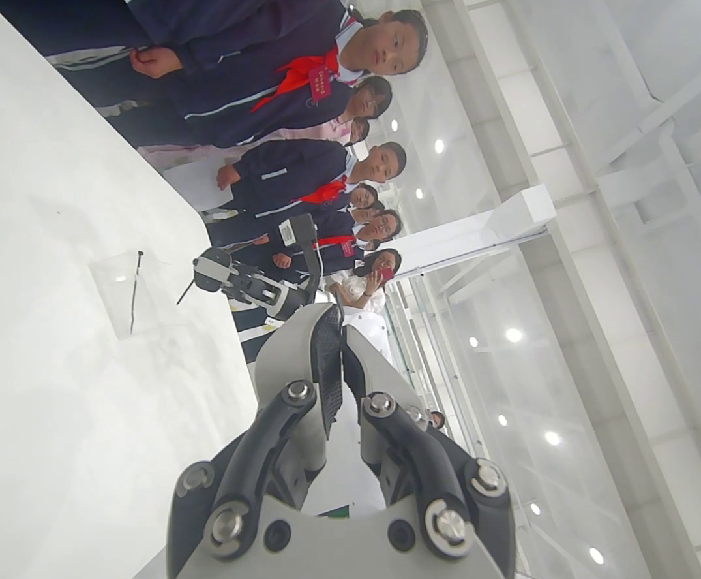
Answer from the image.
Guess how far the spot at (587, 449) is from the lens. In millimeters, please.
Approximately 2854 millimeters.
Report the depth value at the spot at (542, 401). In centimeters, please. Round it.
I'd say 319 centimeters.
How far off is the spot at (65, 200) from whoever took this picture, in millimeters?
Around 305 millimeters.
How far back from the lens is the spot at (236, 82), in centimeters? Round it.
Its depth is about 77 centimeters.
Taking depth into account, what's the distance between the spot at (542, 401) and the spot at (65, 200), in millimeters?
Around 3947 millimeters.
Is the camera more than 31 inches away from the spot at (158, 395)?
no
